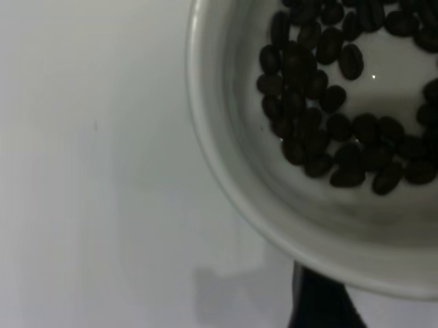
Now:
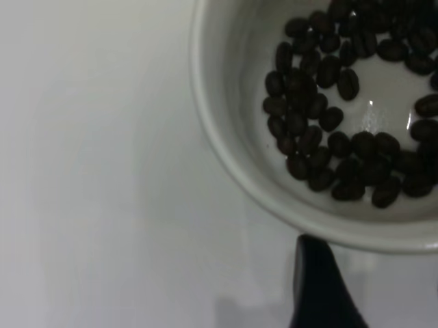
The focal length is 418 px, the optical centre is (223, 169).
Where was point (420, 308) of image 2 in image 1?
out of view
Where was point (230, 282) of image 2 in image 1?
out of view
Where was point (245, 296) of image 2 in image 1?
out of view
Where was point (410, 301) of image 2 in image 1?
out of view
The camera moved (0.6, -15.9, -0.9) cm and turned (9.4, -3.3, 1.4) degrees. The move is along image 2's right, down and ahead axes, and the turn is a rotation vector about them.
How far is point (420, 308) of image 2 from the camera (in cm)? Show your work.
Same point in image 1: out of view, so can't triangulate
Depth ≈ 15.9 cm
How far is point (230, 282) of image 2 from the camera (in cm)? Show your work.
Same point in image 1: out of view, so can't triangulate
Depth ≈ 18.0 cm
